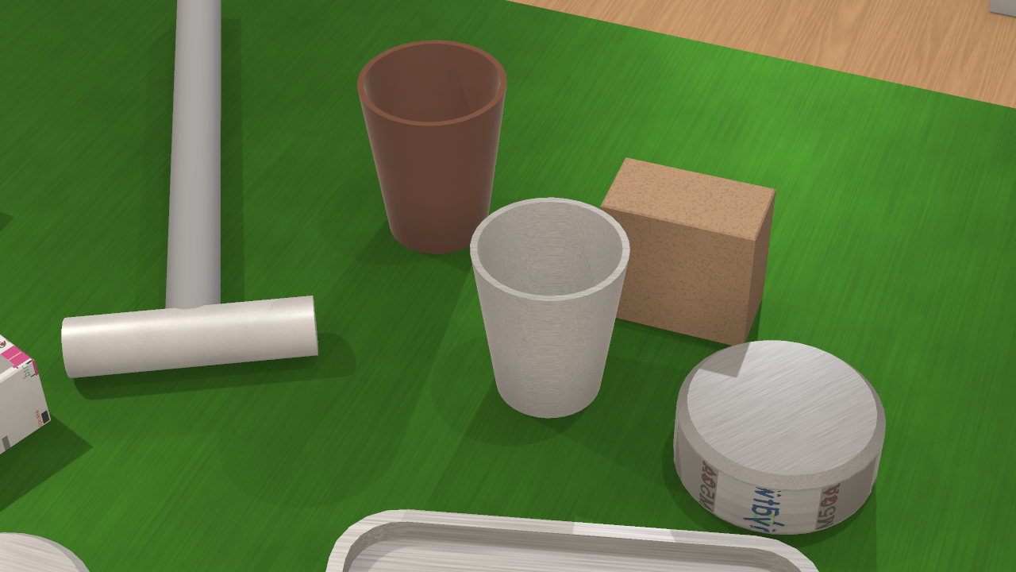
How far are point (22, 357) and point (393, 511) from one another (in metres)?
0.173

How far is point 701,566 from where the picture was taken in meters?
0.668

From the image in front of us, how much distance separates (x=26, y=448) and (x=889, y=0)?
5.888ft

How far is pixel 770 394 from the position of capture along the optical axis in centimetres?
69.4

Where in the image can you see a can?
(778,437)

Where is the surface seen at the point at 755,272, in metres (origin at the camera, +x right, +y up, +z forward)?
(0.109, 0.006, 0.745)

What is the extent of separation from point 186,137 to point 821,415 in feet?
1.162

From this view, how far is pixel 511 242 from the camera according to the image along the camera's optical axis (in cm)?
72.8

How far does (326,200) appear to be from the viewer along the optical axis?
849 millimetres

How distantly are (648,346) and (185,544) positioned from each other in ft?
0.740

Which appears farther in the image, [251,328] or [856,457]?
[251,328]

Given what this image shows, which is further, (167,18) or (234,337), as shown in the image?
(167,18)

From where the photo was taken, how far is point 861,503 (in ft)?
2.256

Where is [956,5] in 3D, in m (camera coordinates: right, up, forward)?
(0.608, 0.379, 2.287)

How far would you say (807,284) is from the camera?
79.8 centimetres

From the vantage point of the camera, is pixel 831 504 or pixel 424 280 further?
pixel 424 280

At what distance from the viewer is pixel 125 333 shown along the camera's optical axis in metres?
0.740

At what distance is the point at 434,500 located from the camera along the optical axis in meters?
0.699
